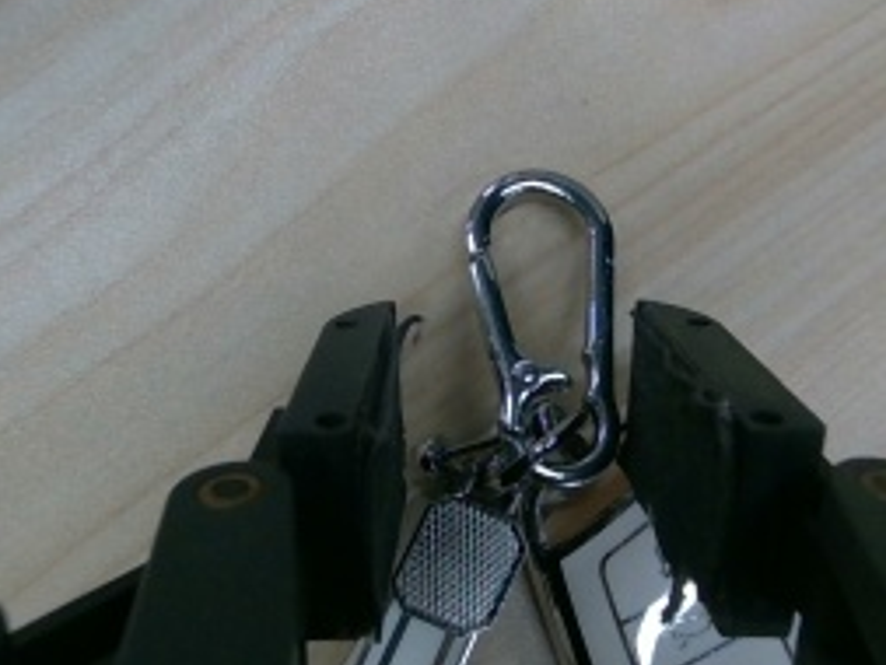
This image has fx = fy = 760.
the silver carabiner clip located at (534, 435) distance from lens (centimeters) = 9.2
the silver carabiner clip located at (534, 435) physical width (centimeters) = 1.6
